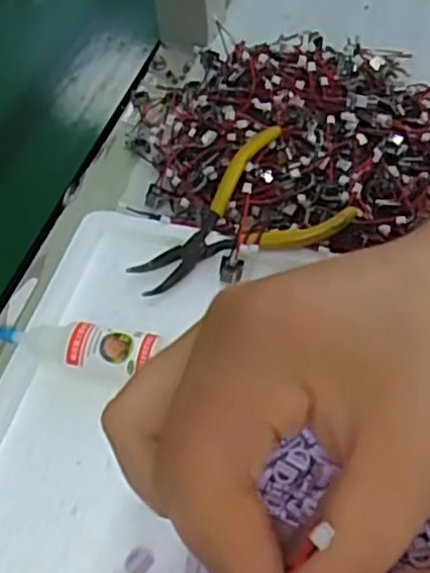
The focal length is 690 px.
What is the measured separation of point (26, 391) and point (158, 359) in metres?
0.15

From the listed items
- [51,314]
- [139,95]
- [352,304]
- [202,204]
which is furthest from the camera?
[139,95]

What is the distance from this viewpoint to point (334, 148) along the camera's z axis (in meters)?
0.39

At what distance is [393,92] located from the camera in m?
0.40

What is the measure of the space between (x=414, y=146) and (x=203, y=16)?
0.18 meters

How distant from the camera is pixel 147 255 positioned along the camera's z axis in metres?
0.37

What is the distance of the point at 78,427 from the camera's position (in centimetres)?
31.9

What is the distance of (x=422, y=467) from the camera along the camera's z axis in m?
0.17

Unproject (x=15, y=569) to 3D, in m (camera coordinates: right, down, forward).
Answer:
(-0.082, 0.115, 0.297)

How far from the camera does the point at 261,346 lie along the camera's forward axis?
160 millimetres

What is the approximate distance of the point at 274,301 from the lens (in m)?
0.16

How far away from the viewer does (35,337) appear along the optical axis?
33.7 cm

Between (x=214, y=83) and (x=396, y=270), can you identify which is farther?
(x=214, y=83)

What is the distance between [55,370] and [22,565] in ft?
0.27

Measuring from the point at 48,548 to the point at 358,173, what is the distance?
0.24m

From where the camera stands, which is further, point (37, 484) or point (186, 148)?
point (186, 148)

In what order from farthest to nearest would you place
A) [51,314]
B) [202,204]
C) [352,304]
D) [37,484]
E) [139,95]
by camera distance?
[139,95] → [202,204] → [51,314] → [37,484] → [352,304]

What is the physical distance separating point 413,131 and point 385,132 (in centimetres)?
2.0

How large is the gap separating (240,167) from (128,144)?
0.10m

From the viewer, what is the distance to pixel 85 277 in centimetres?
36.7

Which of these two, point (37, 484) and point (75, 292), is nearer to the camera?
point (37, 484)

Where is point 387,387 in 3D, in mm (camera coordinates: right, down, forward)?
(40, 23, 161)

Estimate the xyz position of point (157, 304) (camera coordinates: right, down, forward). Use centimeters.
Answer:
(-2.9, 0.9, 35.7)
